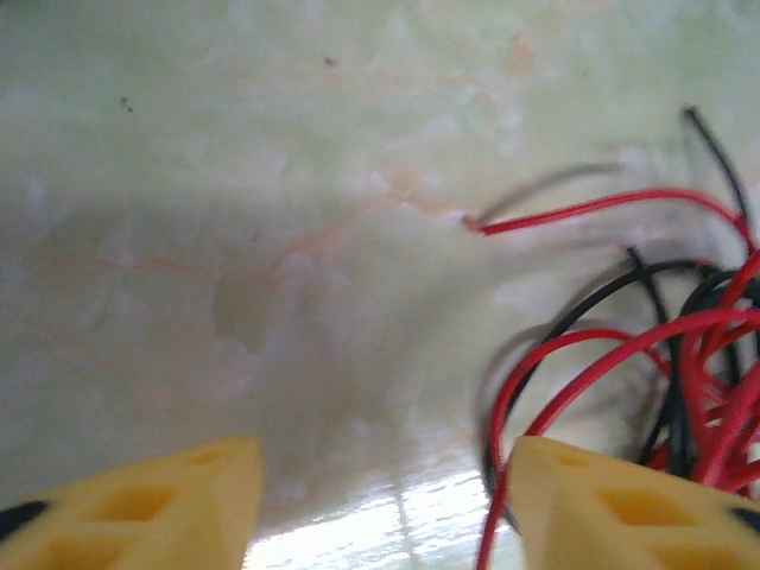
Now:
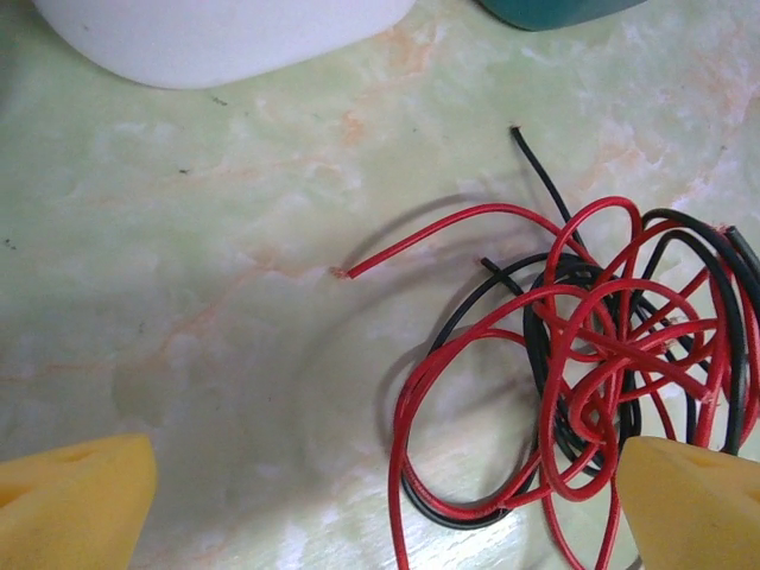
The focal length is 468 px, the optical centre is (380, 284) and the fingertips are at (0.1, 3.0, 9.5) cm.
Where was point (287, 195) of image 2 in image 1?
[438, 118]
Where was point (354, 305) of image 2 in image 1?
[486, 263]
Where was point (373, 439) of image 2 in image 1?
[475, 418]
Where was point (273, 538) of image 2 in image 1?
[358, 502]
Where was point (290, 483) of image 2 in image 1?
[384, 446]
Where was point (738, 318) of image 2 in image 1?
out of view
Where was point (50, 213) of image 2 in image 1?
[175, 77]
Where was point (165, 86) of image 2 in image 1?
out of view
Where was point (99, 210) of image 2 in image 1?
[229, 87]
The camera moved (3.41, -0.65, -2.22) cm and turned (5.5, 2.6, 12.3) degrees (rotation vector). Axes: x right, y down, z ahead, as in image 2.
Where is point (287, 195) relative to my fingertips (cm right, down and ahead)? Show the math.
Same point in image 1: (438, 118)
Lens distortion: small
Without the rotation = (438, 118) rotated by (-5.5, -2.6, -12.3) degrees = (385, 161)
Parallax in x = 385 - 287 = 98 px
Pixels from centre = 385 - 380 = 5 px
Depth = (focal length · move right - pixels from centre · move ahead) / parallax = (468 · 3.41 - 5 · (-2.22)) / 98 = (1595.88 - (-11.1)) / 98 = 1606.98 / 98 = 16.4 cm
Right of the camera = (x - centre x) · depth / focal length = (287 - 380) · 16.4 / 468 = -3.3 cm
Down from the camera = (y - centre y) · depth / focal length = (195 - 284) · 16.4 / 468 = -3.1 cm
From the fingertips = (right, down, depth) - fingertips = (-3.3, -3.1, 16.4) - (0.1, 3.0, 9.5) = (-3.4, -6.1, 6.9) cm
Between the fingers? no
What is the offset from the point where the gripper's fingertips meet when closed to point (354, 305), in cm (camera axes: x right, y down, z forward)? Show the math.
Same point in image 1: (486, 263)
Lens distortion: small
Without the rotation = (486, 263) rotated by (-5.5, -2.6, -12.3) degrees = (462, 288)
Parallax in x = 462 - 354 = 108 px
Pixels from centre = 462 - 380 = 82 px
Depth = (focal length · move right - pixels from centre · move ahead) / parallax = (468 · 3.41 - 82 · (-2.22)) / 108 = (1595.88 - (-182.04)) / 108 = 1777.92 / 108 = 16.5 cm
Right of the camera = (x - centre x) · depth / focal length = (354 - 380) · 16.5 / 468 = -0.9 cm
Down from the camera = (y - centre y) · depth / focal length = (305 - 284) · 16.5 / 468 = 0.7 cm
From the fingertips = (right, down, depth) - fingertips = (-0.9, 0.7, 16.5) - (0.1, 3.0, 9.5) = (-1.0, -2.3, 7.0) cm
Between the fingers? no
